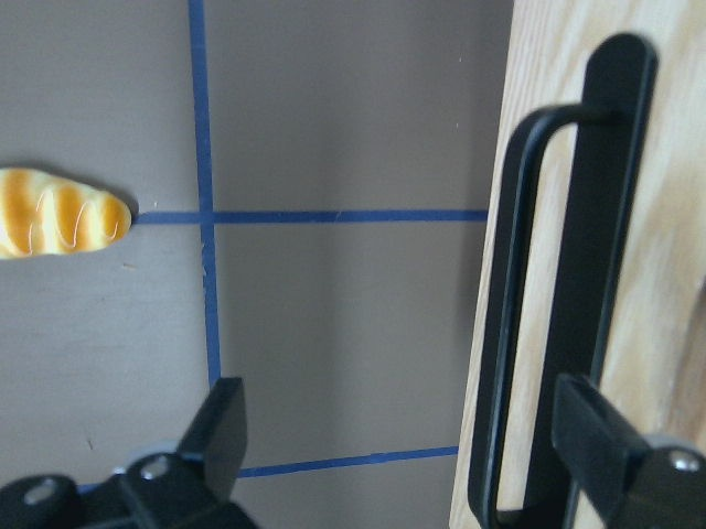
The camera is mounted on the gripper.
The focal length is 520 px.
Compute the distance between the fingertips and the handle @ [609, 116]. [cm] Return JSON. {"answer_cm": 11.8}
